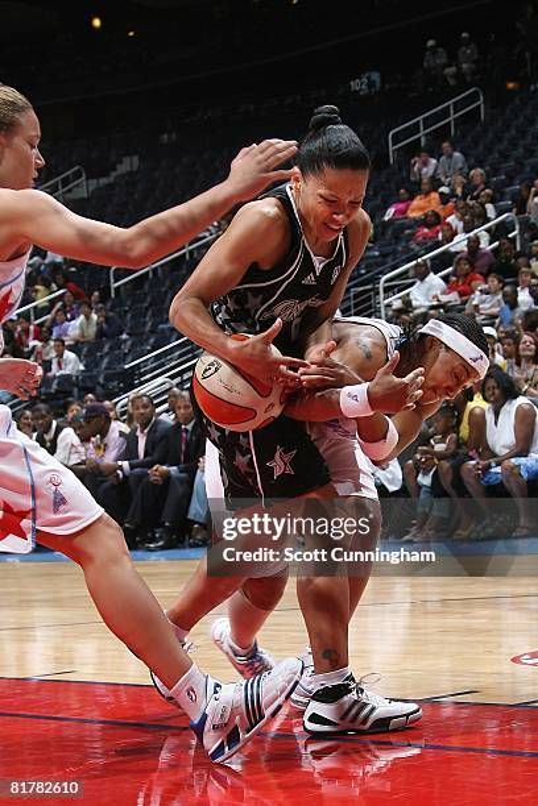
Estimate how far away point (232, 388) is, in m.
3.564
